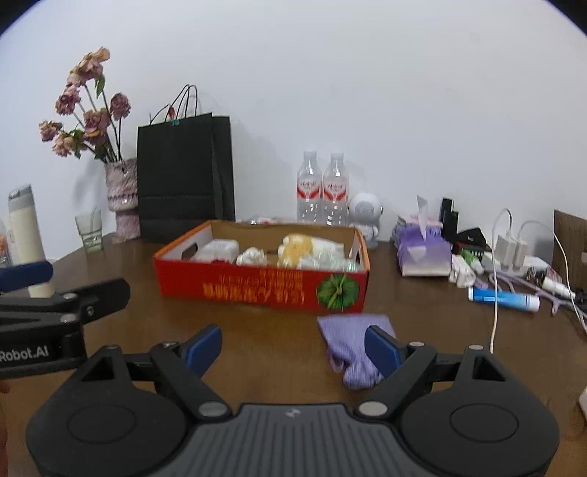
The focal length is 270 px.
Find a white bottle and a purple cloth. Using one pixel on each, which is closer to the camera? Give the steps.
White bottle: at (218, 251), depth ≈ 49.3 cm
Purple cloth: at (352, 345), depth ≈ 26.4 cm
Compare the depths: 26.4 < 49.3
Closer to the camera: purple cloth
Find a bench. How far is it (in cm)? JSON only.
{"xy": [257, 330], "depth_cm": 34.8}
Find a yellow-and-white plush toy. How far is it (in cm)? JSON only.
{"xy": [297, 250], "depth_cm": 48.2}
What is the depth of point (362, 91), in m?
0.568
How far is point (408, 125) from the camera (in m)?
0.582
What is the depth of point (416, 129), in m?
0.582
